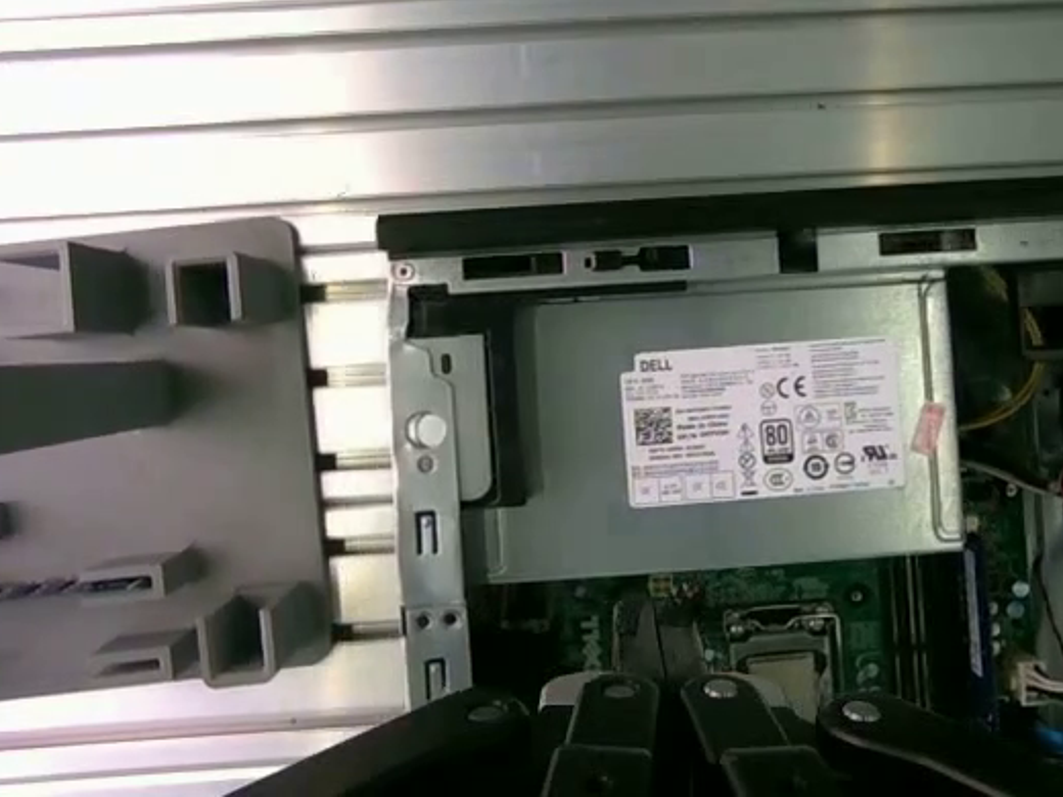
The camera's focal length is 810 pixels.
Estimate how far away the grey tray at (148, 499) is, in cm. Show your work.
True span ≈ 20.0 cm
Edges: (112, 235), (145, 681)
Span in pixels = sqrt((145 - 112)^2 + (681 - 235)^2) = 447 px
Depth = focal length * true span / span in pixels = 810 * 20.0 / 447 = 36.2 cm
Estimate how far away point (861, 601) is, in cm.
36.4
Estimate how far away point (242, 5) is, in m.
0.382
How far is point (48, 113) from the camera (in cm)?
37.9
